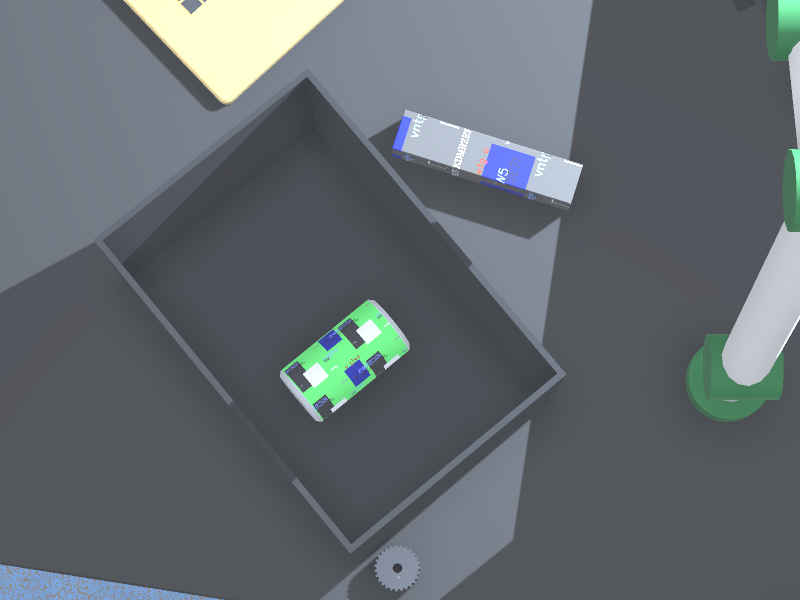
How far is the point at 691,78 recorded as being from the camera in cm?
241.8

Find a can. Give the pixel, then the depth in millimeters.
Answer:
[345, 360], 2303 millimeters

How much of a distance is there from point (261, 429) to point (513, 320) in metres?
0.339

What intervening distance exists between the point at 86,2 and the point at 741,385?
0.795 meters

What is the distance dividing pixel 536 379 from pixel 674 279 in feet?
0.645

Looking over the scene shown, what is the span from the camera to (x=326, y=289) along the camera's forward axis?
2.381 metres

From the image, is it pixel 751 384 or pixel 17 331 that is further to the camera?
pixel 17 331

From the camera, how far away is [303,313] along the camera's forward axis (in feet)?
7.800

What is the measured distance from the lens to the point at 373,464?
7.720 ft

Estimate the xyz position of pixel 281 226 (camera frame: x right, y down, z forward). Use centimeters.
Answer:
(-12.3, -7.6, 239.1)

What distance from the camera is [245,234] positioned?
7.842 feet

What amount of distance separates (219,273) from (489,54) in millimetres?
364

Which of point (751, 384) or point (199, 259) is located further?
point (199, 259)

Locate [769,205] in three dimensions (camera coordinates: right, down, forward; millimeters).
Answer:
(383, -98, 2397)

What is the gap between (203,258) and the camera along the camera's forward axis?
2386 mm

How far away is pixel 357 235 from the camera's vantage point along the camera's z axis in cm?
239.0

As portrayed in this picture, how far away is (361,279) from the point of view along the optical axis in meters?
2.383
